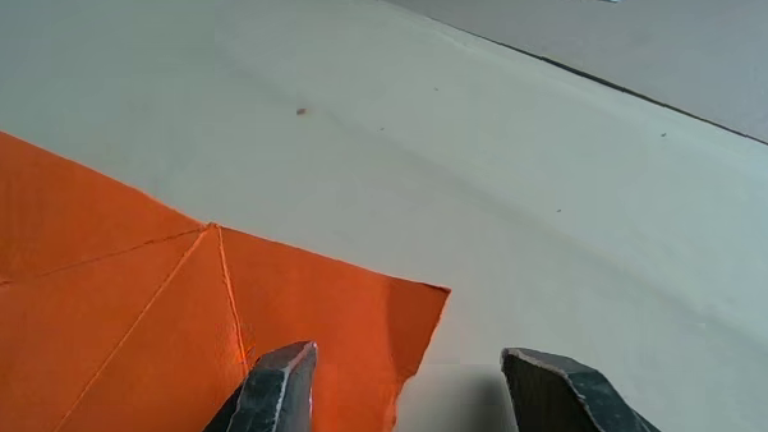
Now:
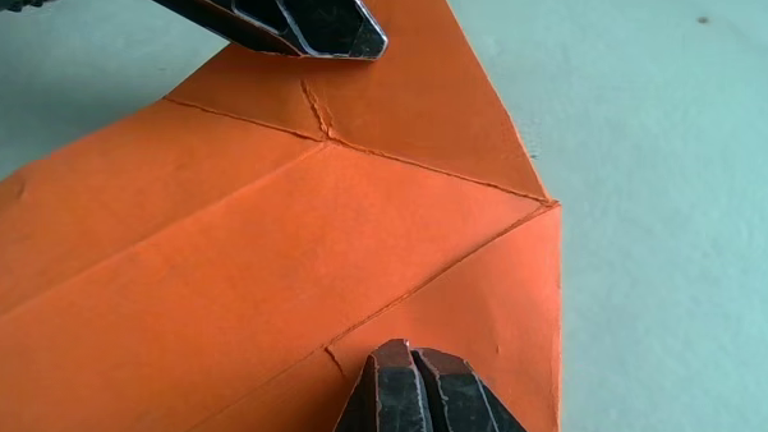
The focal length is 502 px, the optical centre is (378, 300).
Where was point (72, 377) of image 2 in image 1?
out of view
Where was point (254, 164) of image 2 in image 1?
out of view
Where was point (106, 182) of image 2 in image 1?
out of view
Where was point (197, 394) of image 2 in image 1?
out of view
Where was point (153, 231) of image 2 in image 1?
out of view
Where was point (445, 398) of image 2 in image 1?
on the gripper
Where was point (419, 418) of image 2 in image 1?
on the gripper
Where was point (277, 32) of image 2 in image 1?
out of view
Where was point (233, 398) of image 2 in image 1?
out of view
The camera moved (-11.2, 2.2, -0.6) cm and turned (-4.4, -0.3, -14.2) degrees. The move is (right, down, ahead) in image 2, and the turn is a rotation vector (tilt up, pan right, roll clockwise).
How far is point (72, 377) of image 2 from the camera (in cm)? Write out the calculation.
Match in image 1: out of view, so can't triangulate
Depth ≈ 10.5 cm
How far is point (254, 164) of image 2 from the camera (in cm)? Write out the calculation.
Match in image 1: out of view, so can't triangulate
Depth ≈ 12.8 cm
